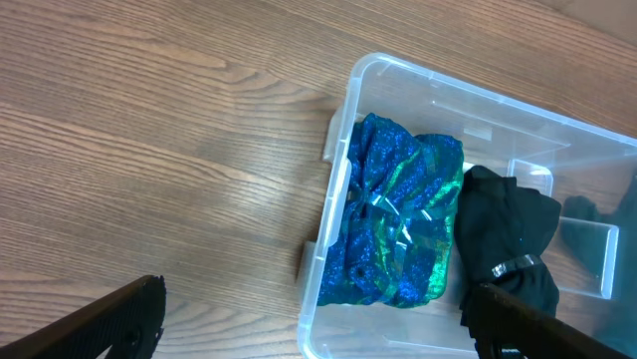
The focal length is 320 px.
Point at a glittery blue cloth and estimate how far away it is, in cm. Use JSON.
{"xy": [388, 254], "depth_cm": 34.3}
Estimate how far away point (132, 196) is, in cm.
36.0
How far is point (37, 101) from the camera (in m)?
0.344
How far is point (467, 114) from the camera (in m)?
0.354
